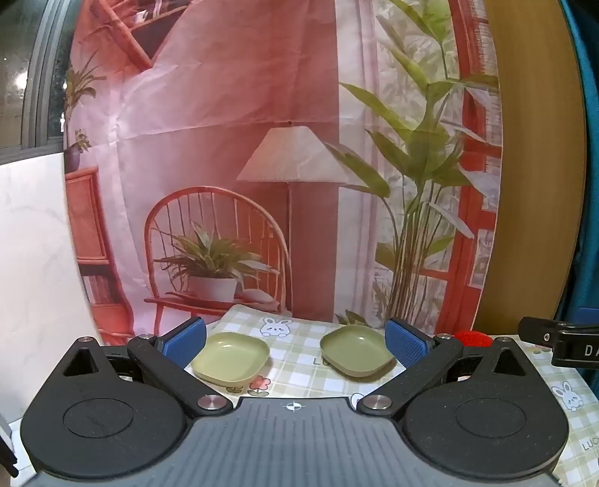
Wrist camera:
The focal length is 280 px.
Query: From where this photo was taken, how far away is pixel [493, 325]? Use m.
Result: That's 0.648 meters.
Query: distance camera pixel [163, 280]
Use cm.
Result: About 76.5 centimeters.
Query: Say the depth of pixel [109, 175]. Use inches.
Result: Pixel [109, 175] sits about 25.2 inches away.
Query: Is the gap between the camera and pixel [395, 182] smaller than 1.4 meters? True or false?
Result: true
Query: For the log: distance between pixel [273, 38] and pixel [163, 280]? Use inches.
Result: approx 27.9 inches
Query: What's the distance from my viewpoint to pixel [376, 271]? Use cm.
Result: About 66.5 centimeters from the camera.
